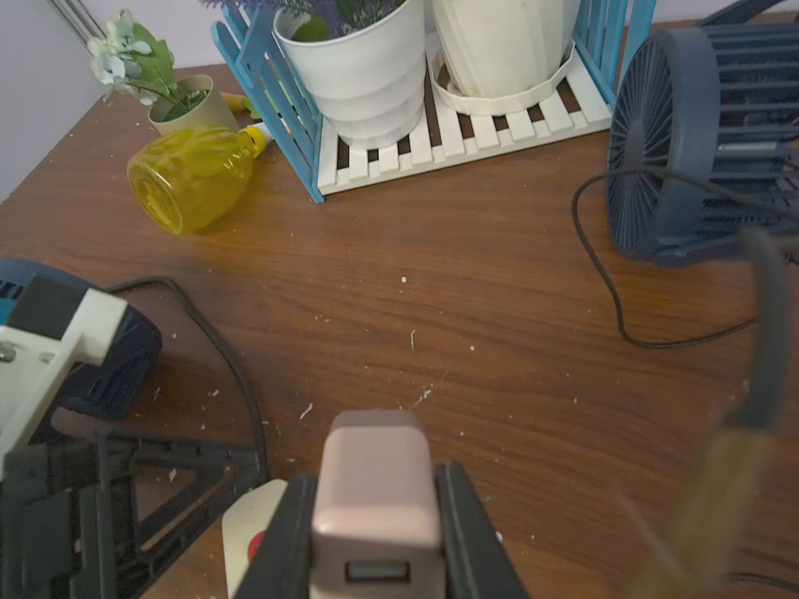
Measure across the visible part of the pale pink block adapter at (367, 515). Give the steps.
Physical span ≈ 2.3 cm
Endpoints: (312, 515), (440, 515)
Span in pixels = 440 - 312 = 128 px
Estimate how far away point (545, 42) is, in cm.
33.7
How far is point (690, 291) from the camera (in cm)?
26.0
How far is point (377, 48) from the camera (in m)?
0.32
